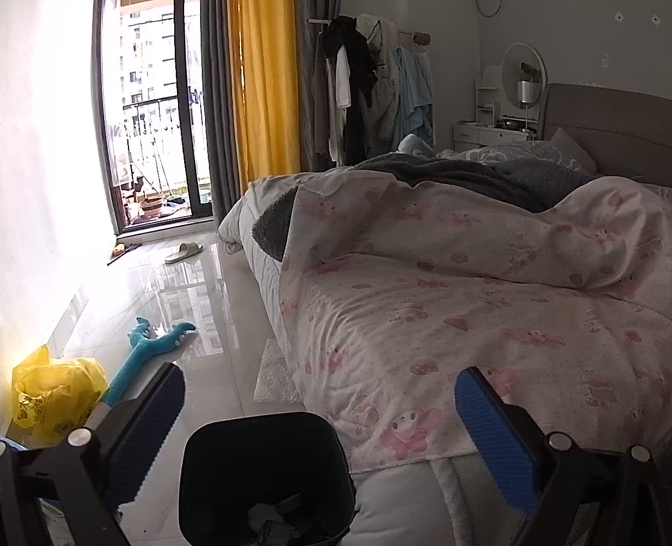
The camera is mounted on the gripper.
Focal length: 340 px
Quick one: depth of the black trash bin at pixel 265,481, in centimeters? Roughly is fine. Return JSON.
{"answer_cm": 53}
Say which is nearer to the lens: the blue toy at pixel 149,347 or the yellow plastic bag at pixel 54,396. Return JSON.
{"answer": "yellow plastic bag"}
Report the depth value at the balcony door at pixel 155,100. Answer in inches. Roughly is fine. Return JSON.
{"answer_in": 85}
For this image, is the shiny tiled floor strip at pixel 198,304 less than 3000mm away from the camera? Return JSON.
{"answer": true}
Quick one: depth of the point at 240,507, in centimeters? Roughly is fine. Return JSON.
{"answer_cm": 53}
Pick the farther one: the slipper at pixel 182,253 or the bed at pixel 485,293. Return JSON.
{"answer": "slipper"}
